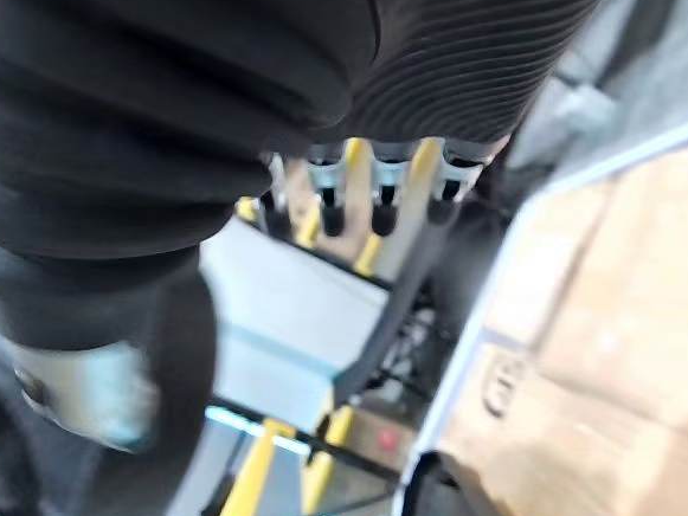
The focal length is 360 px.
Report the depth value at the spot at column 218, row 169. Measure in m.
Answer:
About 0.061 metres from the camera.
closer one? the spot at column 191, row 375 / the spot at column 471, row 90
Answer:
The spot at column 471, row 90, by the look of it.
which is deeper the spot at column 404, row 91 or the spot at column 51, row 485
Answer:
My answer is the spot at column 51, row 485.
